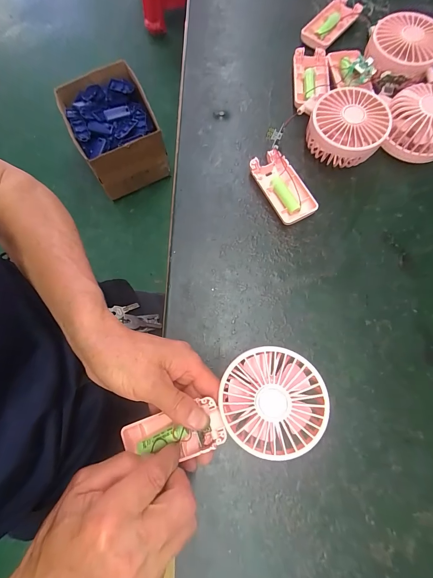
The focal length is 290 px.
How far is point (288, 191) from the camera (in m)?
0.34
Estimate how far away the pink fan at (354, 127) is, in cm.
34.6
